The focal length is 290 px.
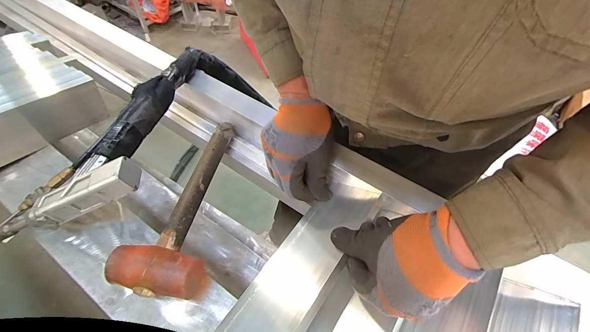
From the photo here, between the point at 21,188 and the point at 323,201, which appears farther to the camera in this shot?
the point at 21,188

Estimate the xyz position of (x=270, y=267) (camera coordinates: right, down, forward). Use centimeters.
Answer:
(-3.0, 12.3, 35.5)

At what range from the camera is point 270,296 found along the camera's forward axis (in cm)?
32.5

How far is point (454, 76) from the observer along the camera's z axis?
204mm

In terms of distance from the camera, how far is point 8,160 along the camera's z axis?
463 mm

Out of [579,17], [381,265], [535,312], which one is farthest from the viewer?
[535,312]

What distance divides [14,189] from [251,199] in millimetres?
907

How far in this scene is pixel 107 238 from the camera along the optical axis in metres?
0.400

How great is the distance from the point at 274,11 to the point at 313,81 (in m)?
0.153

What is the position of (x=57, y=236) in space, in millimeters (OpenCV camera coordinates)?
(-324, 97, 400)

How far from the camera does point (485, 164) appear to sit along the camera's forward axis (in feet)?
1.603

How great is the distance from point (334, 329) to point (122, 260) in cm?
24.5

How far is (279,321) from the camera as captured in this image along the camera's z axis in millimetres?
301

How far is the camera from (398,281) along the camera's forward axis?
26.2 centimetres

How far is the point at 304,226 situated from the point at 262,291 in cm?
9.6

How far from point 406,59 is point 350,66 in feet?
0.139

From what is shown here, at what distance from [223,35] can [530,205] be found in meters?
2.457

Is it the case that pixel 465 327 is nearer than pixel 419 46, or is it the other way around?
pixel 419 46

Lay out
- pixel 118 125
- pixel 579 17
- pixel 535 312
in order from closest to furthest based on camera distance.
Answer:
pixel 579 17
pixel 535 312
pixel 118 125

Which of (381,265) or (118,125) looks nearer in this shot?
(381,265)

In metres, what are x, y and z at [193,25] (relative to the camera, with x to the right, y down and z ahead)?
(-0.817, -1.137, 2.374)

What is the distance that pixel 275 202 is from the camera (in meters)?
1.333

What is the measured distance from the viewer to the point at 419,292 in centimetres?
25.3
